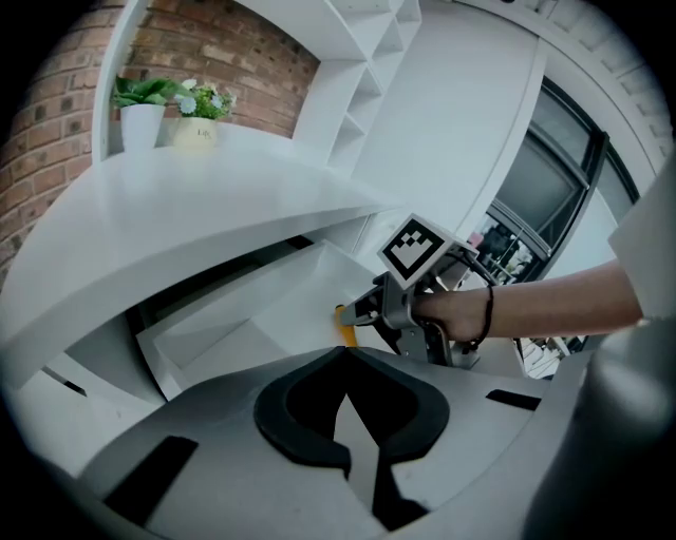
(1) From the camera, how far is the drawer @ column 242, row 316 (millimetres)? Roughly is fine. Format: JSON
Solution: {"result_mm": 207}
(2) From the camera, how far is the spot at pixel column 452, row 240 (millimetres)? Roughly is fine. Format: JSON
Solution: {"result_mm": 105}
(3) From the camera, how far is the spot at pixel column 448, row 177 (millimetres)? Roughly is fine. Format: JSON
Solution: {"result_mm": 844}
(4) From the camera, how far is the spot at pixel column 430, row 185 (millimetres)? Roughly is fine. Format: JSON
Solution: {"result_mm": 909}
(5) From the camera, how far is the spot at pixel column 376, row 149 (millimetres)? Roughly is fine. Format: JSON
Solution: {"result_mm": 932}
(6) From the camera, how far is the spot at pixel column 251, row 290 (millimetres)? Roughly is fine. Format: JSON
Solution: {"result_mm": 199}
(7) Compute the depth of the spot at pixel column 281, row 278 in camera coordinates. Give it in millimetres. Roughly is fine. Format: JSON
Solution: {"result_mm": 254}
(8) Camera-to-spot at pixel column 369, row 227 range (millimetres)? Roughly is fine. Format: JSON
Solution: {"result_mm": 321}
